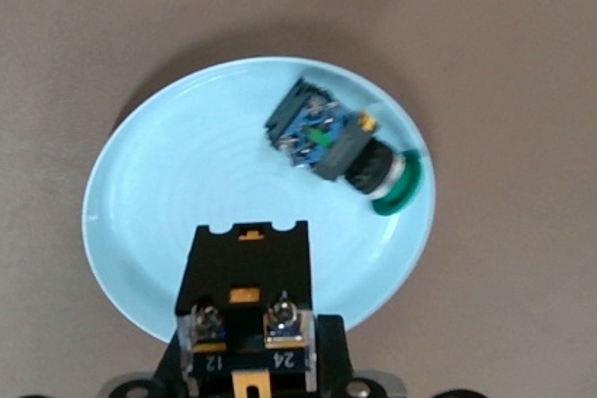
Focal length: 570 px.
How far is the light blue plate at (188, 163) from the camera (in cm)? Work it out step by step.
Real size ≈ 18.2 cm
Opposite edges: (83, 208), (433, 183)
Size in pixels = sqrt((433 - 83)^2 + (208 - 183)^2) = 351 px
Depth = focal length * real size / size in pixels = 570 * 18.2 / 351 = 29.6 cm
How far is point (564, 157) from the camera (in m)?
0.339
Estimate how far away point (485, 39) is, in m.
0.298
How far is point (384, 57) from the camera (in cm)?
29.2
